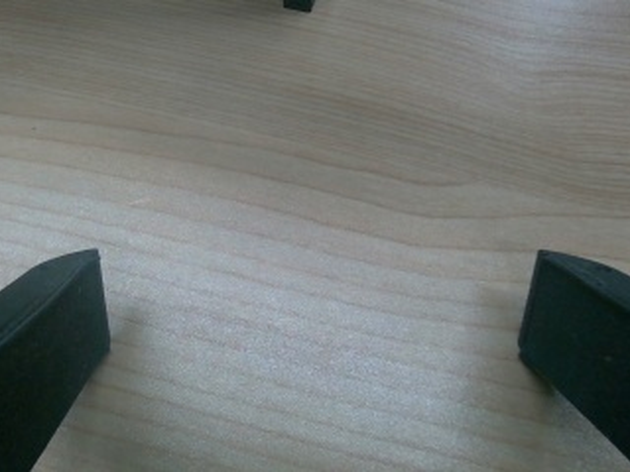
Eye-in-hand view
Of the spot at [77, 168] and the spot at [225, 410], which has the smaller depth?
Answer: the spot at [225, 410]
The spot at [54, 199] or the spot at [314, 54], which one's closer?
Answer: the spot at [54, 199]
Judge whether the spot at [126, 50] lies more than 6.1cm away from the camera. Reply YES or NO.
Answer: YES
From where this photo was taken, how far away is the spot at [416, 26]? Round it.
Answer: approx. 14cm
